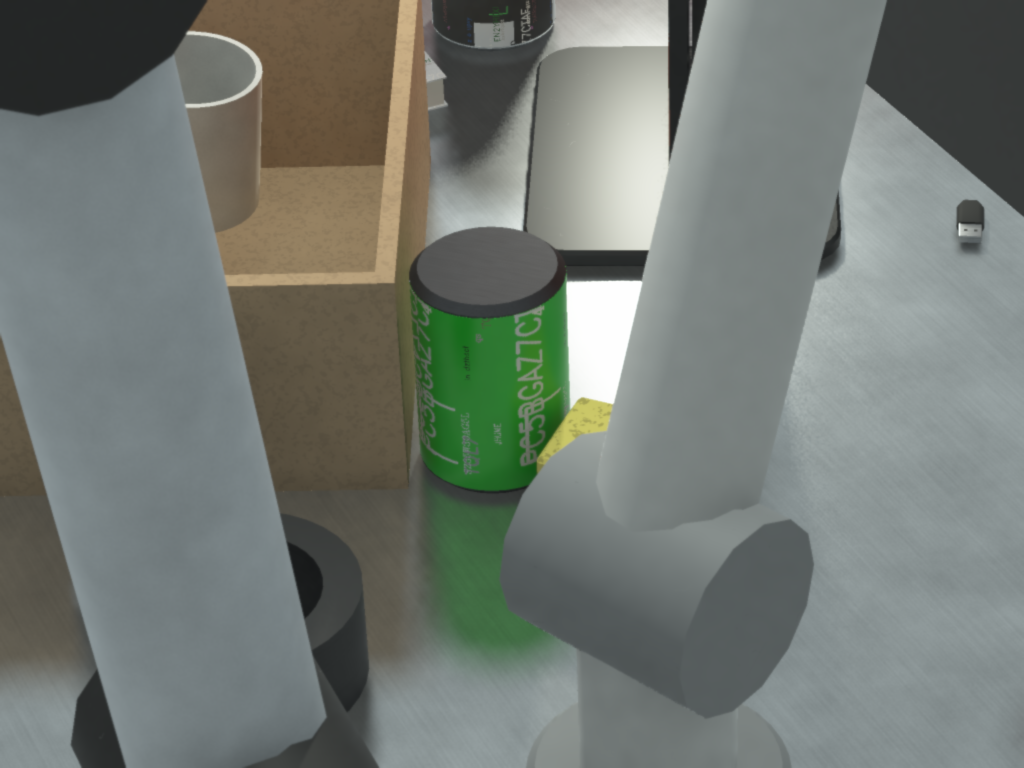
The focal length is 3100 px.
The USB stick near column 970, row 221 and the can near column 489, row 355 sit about 0.3 meters from each other.
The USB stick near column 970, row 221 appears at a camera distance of 1.7 meters.
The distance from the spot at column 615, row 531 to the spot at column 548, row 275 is 0.3 meters.
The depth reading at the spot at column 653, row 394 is 1.2 meters.
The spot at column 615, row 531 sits 1.2 meters from the camera.
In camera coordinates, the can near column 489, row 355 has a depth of 1.4 meters.
